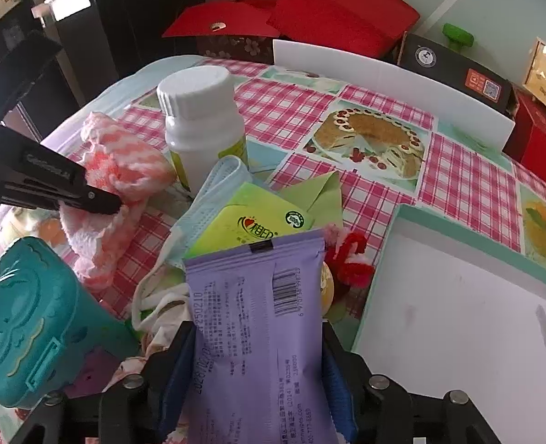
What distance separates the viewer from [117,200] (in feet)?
0.560

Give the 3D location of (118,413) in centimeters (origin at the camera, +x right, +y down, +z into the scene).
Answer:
(-4.0, 4.9, 5.2)

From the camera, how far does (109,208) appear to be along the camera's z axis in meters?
0.167

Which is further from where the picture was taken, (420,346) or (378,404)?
(420,346)

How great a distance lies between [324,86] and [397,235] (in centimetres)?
23.6

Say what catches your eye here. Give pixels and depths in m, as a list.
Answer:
- white tray [477,334]: 0.146 m
- green pouch [252,219]: 0.146 m
- purple wipes packet [261,366]: 0.086 m
- pink checked tablecloth [463,178]: 0.241 m
- pale blue face mask [220,187]: 0.170 m

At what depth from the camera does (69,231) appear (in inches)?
6.40

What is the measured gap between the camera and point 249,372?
85 millimetres

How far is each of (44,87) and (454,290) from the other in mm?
797

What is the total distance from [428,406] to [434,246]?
0.489 feet

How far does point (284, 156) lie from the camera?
25.9cm

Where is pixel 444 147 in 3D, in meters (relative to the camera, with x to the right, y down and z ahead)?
(0.192, -0.088, 0.267)

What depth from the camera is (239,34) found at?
0.441 metres

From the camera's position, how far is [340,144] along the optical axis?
267mm

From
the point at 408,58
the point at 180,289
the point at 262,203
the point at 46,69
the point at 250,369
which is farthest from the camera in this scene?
the point at 46,69

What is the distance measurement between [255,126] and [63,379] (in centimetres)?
27.5

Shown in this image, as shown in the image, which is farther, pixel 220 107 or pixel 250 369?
pixel 220 107

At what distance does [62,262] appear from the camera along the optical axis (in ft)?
0.351
